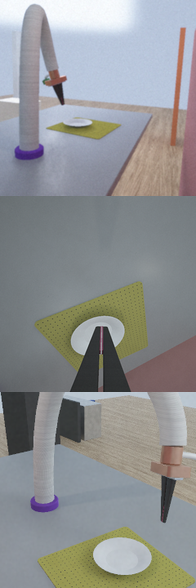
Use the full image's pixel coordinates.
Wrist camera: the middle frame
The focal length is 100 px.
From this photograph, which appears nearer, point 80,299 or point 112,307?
point 80,299

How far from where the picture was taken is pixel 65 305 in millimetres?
215

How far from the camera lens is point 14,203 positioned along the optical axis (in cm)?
13.6

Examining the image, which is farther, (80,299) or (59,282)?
(80,299)

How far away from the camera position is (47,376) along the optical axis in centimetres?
30.8

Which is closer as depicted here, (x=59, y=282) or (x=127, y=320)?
(x=59, y=282)

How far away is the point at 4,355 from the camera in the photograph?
0.241 metres

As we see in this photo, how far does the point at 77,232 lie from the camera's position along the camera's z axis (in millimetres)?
162

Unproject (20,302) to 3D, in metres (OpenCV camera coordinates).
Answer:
(-0.147, 0.016, 0.194)

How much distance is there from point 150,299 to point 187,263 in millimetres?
127

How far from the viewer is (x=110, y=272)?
0.202 m

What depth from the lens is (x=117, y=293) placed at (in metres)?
0.225

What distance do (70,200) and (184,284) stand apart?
1.077ft

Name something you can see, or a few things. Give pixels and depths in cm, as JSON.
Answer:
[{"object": "plate", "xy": [88, 329], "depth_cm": 25.0}]

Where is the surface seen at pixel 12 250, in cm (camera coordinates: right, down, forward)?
(-13.0, -6.7, 15.7)

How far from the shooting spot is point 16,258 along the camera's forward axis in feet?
0.535

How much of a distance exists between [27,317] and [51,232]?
17.2cm

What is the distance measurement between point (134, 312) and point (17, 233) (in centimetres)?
28.3
